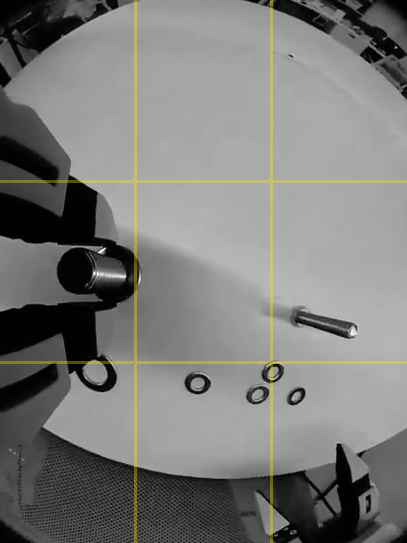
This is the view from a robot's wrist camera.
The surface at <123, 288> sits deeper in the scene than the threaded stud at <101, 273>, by 41mm.
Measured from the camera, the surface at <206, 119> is 152mm away.
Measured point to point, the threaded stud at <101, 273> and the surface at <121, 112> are 163mm apart.
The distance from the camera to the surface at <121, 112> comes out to 142mm.
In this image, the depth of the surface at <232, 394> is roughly 145mm.
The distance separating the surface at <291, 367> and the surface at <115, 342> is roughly 142mm.
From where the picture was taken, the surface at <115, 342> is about 136mm away.
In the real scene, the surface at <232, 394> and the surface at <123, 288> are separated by 116mm, point to point.
